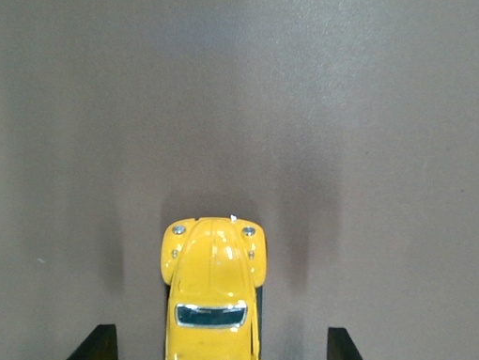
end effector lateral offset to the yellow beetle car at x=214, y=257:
left 0.4 cm
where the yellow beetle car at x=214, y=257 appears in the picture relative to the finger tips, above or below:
above
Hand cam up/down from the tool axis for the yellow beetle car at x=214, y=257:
up
